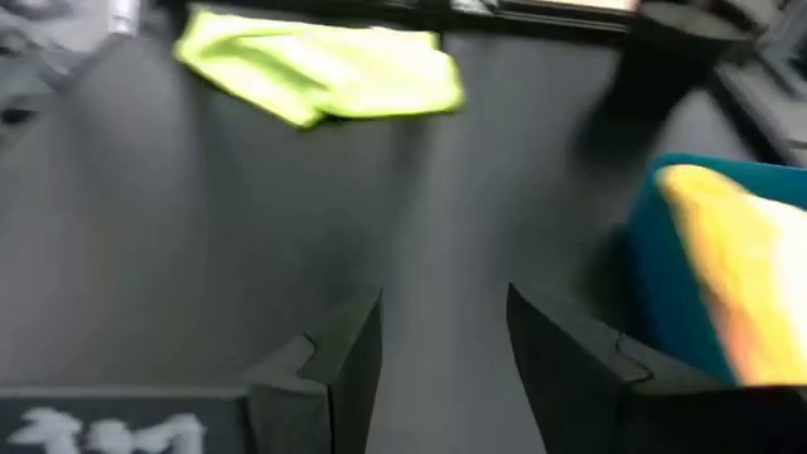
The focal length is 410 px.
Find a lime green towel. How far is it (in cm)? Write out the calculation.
Location: (309, 69)
Endpoints: (182, 61), (462, 89)
Size in pixels = √((462 - 182)² + (89 - 61)²) = 281 px
True size ≈ 31.3 cm
Depth = focal length × true size / size in pixels = 410 × 31.3 / 281 = 45.7 cm
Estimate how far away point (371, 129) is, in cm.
40.8
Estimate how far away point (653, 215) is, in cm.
29.0
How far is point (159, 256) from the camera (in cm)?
29.9
